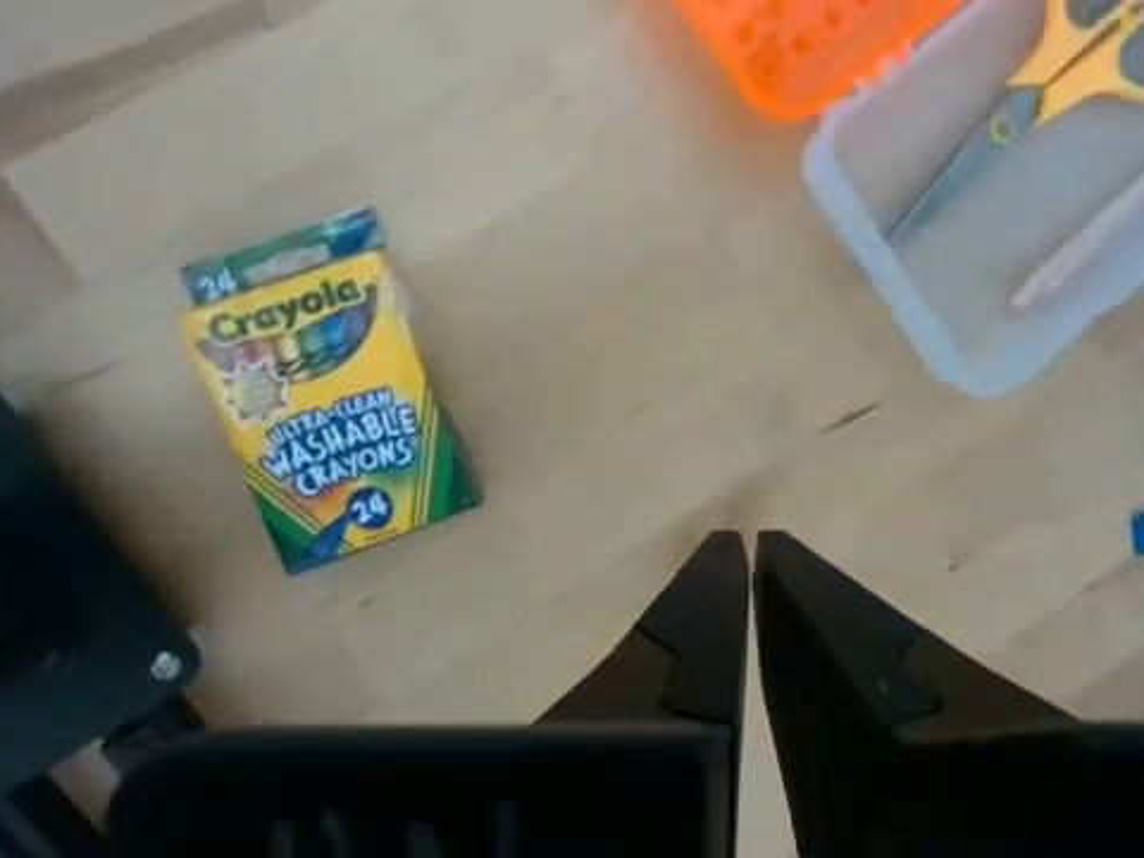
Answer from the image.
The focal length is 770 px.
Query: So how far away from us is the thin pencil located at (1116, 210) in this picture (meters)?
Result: Close to 0.340 meters.
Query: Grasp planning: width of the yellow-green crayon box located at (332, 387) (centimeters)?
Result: Around 6.8 centimeters, I'd say.
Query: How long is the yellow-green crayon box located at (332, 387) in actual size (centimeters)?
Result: That's around 11.7 centimeters.
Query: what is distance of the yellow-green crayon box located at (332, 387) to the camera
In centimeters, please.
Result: I'd say 25.7 centimeters.
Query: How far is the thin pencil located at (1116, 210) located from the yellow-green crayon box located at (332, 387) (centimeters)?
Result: 33.2 centimeters or so.
